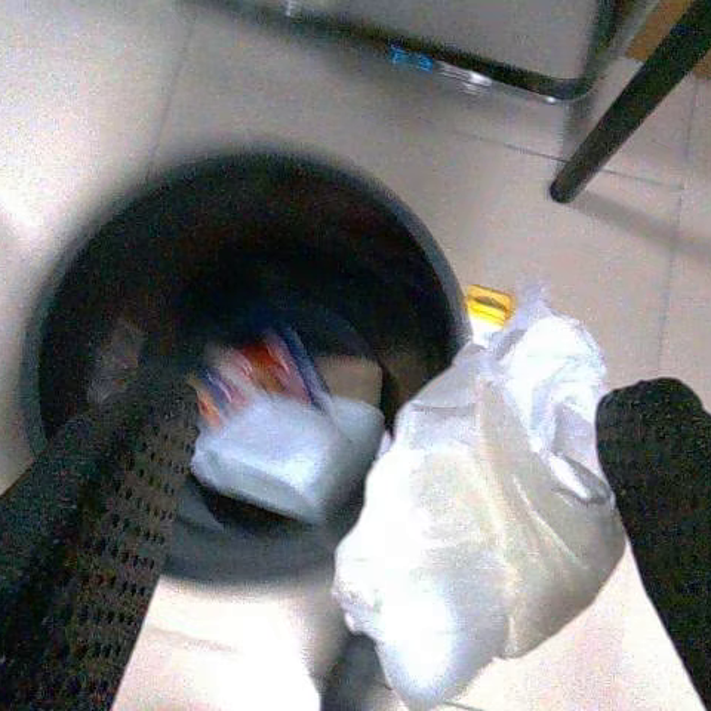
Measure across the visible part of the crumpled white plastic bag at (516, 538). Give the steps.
Real size ≈ 4.8 cm
Endpoints: (398, 417), (584, 608)
Size in the image = √((584 - 398)² + (608 - 417)²) = 267 px
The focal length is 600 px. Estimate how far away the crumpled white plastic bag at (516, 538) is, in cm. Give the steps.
Distance = focal length × real size / size in the image = 600 × 4.8 / 267 = 10.8 cm
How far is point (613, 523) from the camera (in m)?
0.10
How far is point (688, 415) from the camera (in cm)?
8.1
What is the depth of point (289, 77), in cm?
66.8
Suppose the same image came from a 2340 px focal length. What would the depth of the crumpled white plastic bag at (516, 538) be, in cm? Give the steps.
Distance = focal length × real size / size in the image = 2340 × 4.8 / 267 = 42.1 cm
